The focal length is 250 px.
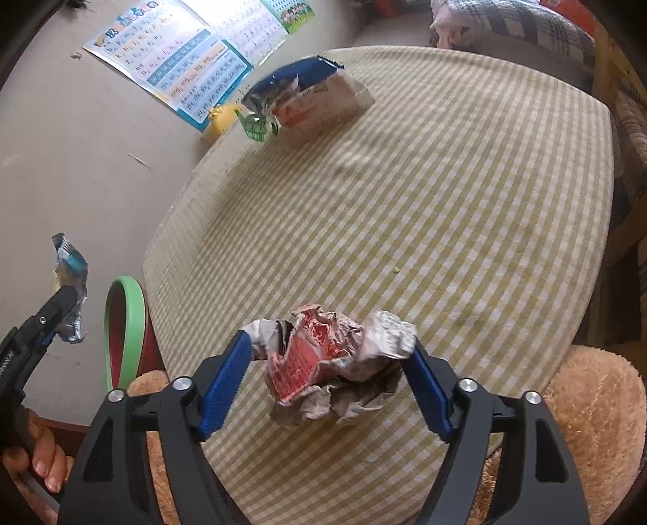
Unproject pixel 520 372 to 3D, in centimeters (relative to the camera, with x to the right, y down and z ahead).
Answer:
(10.5, 5.3, 9.4)

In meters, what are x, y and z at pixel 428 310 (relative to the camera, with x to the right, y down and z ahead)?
(0.060, 0.022, 0.133)

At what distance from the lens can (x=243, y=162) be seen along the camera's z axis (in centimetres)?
29.3

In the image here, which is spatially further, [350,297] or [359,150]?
[359,150]

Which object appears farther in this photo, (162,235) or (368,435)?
(162,235)

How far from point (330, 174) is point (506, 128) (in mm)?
161

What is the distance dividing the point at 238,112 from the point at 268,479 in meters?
0.380

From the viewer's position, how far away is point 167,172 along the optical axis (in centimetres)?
59.1

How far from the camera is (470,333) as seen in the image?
0.116m

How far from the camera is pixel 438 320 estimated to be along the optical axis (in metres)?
0.128

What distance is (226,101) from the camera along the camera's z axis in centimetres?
68.3

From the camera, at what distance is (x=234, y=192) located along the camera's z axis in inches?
10.90

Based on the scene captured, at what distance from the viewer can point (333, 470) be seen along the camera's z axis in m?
0.125

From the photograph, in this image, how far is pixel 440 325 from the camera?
0.127 meters

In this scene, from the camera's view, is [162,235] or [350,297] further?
[162,235]

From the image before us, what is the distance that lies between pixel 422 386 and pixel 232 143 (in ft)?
1.311

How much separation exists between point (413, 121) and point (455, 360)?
193 millimetres
